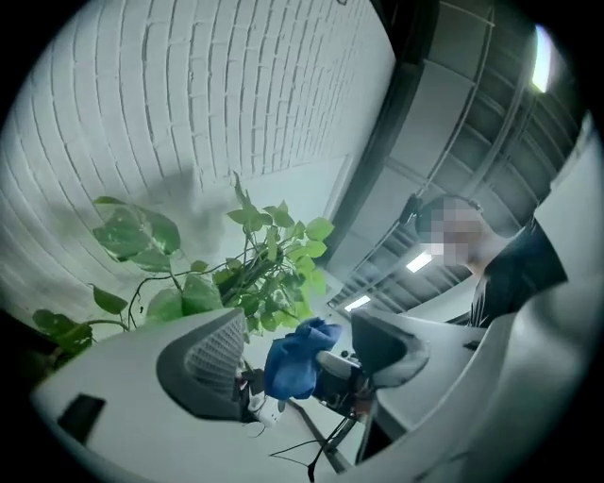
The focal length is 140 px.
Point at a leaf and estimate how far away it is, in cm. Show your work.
Location: (319, 228)
Endpoints: (309, 238), (328, 219)
Size in the image = √((328 − 309)² + (238 − 219)²) = 27 px
Physical size ≈ 13.7 cm
Distance from the camera = focal length × physical size / size in the image = 140 × 13.7 / 27 = 71.0 cm
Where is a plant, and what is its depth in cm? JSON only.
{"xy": [250, 277], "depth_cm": 56.2}
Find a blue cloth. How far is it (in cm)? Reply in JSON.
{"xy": [298, 361], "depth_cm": 19.6}
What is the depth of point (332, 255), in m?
3.435
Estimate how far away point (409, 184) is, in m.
1.592
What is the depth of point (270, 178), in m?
0.819
